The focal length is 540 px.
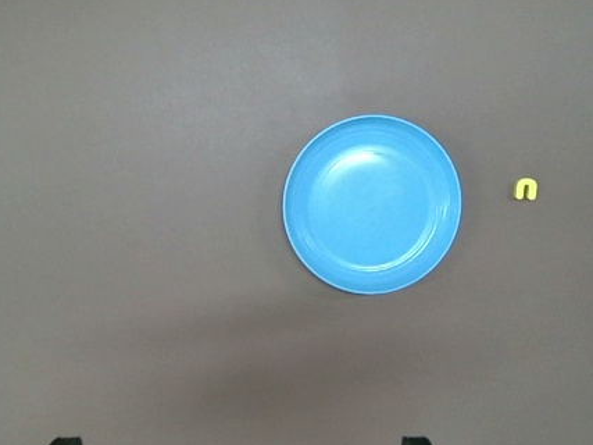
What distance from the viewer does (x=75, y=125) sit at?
0.603 m

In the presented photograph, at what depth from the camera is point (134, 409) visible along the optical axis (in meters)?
0.632

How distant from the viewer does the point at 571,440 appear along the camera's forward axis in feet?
2.155

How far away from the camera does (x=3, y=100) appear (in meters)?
0.598

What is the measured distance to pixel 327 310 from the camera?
63.1 cm

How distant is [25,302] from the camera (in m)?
0.617

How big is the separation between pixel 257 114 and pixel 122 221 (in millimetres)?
197

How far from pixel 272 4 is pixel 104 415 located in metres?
0.515

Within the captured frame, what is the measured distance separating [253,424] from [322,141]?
13.61 inches

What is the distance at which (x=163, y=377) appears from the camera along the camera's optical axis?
0.630 metres

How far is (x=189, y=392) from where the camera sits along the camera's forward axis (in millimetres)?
633

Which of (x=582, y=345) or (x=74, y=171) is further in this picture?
(x=582, y=345)

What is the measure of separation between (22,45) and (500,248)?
1.935ft

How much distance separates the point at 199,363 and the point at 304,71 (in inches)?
14.12

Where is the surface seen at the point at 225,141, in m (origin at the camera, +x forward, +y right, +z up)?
(0.611, -0.081, 0.091)

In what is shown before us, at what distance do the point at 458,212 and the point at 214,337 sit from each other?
314 millimetres

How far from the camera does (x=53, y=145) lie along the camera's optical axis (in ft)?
1.981

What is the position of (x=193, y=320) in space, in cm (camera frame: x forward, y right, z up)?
(62.6, -12.1, -11.6)

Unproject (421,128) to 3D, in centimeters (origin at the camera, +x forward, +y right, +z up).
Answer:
(62.0, 14.1, 10.6)

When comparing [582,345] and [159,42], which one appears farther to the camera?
[582,345]
